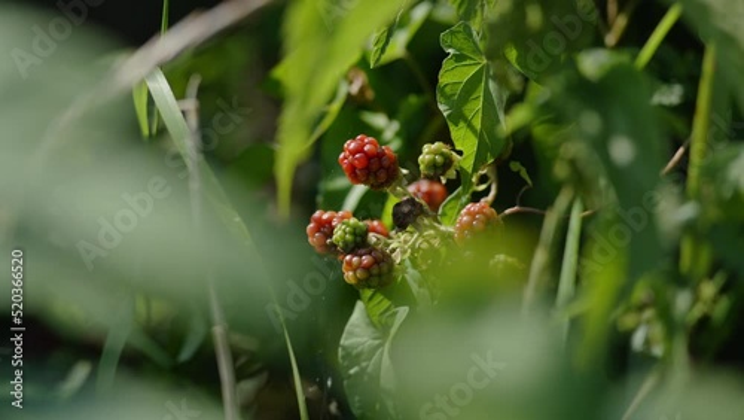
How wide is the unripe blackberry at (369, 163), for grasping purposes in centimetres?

1.6

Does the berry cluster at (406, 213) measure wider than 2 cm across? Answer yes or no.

Yes.

